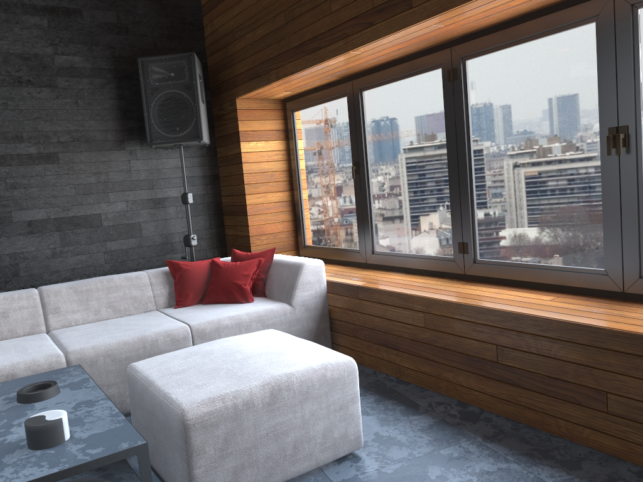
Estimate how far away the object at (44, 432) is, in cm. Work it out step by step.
Edges: (24, 430), (69, 430)
Actual size ≈ 14.7 cm
Size in the image = 69 - 24 = 45 px
Focal length ≈ 560 px
Distance = focal length · actual size / size in the image = 560 · 14.7 / 45 = 182.9 cm
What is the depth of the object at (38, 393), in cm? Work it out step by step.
Edges: (16, 396), (59, 387)
Actual size ≈ 17.8 cm
Size in the image = √((59 - 16)² + (396 - 387)²) = 44 px
Distance = focal length · actual size / size in the image = 560 · 17.8 / 44 = 226.5 cm
